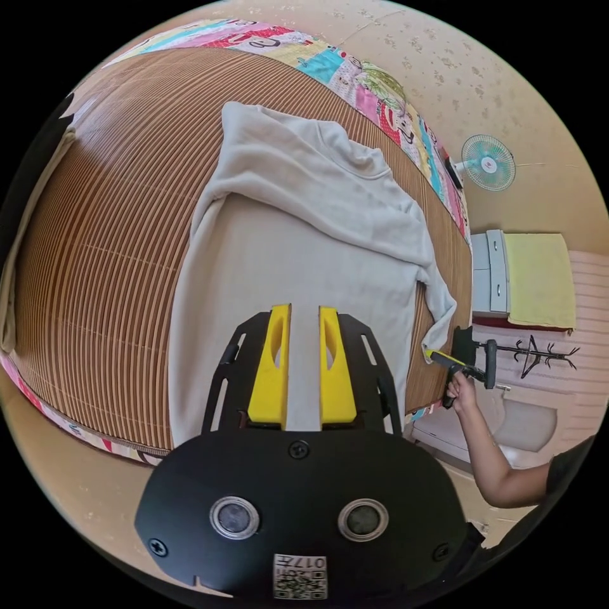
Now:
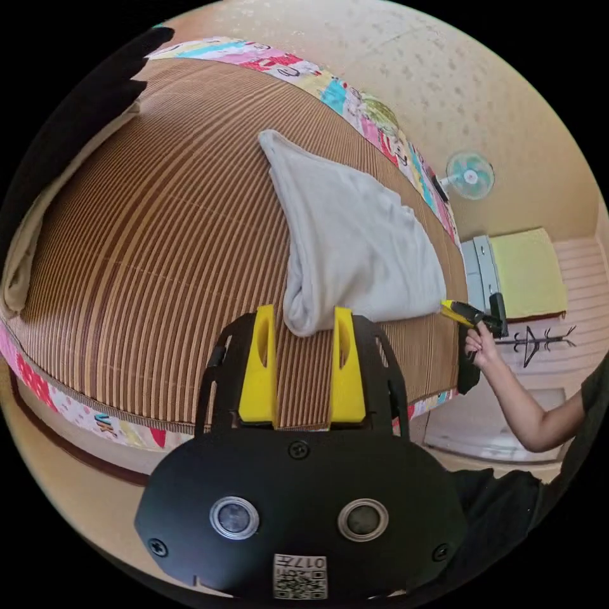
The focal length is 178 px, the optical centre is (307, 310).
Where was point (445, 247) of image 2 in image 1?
[451, 241]
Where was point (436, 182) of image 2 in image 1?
[450, 165]
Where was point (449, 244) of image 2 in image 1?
[456, 238]
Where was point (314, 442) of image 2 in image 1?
on the gripper
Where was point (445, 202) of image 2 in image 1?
[458, 189]
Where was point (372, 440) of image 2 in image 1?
on the gripper
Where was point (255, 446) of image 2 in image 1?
on the gripper
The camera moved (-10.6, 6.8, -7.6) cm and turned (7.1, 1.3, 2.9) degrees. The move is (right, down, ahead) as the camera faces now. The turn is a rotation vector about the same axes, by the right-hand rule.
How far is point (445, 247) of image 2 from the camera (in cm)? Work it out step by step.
Match in image 1: (451, 241)
Lens distortion: too large to triangulate
Depth by eye ≈ 72.0 cm
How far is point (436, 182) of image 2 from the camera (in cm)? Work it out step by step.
Match in image 1: (450, 165)
Lens distortion: too large to triangulate
Depth by eye ≈ 90.7 cm
